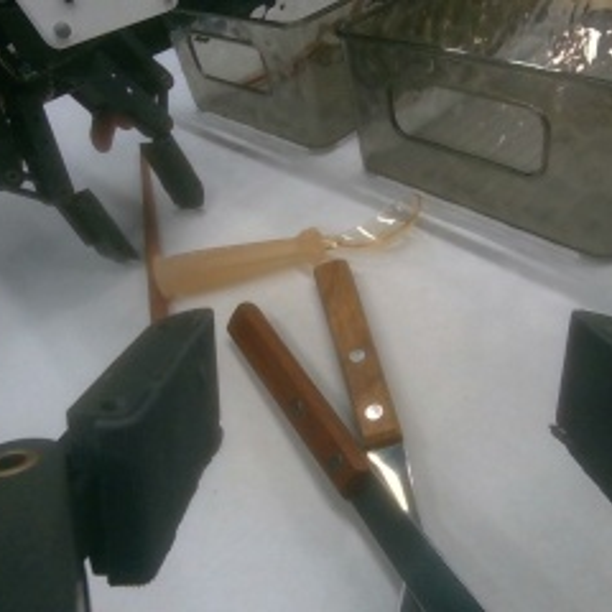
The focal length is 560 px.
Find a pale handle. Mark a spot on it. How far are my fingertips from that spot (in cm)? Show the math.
Where the fingertips would meet: pixel (382, 338), depth ≈ 11.2 cm
Pale handle: pixel (202, 271), depth ≈ 25.9 cm
Ahead = object depth - fingertip depth = 25.9 - 11.2 = 14.7 cm
Right of the fingertips ≈ -7.2 cm
Down from the fingertips ≈ -2.3 cm
Straight-line distance = sqrt(ahead^2 + right^2 + down^2) = sqrt(14.7^2 + (-7.2)^2 + (-2.3)^2) = 16.5 cm
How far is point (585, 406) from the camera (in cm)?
9.3
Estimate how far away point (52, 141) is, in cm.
25.3
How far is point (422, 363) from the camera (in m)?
0.211
